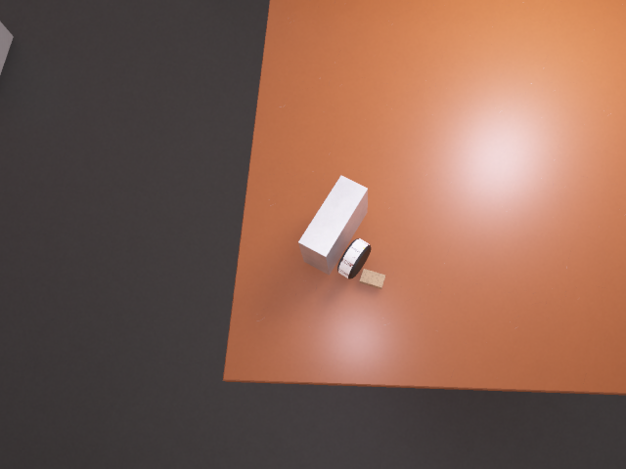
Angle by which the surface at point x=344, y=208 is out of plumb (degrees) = 90
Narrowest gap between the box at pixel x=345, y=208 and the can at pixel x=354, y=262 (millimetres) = 16
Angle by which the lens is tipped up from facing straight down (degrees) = 22
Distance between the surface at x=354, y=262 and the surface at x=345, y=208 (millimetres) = 111
